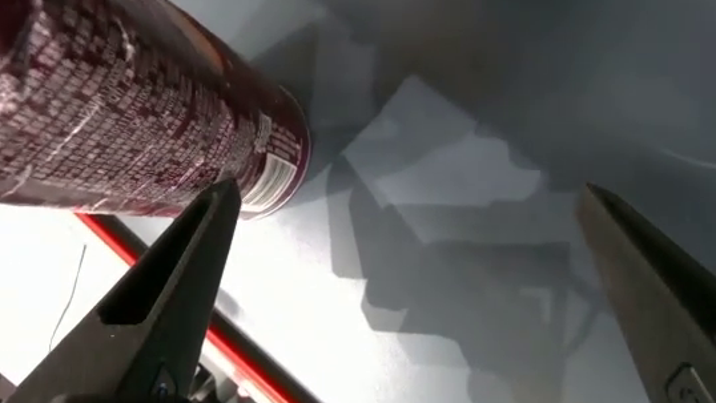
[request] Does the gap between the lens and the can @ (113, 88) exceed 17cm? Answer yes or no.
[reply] No
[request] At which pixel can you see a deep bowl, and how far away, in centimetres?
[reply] I can't tell, because I don't see any deep bowl.
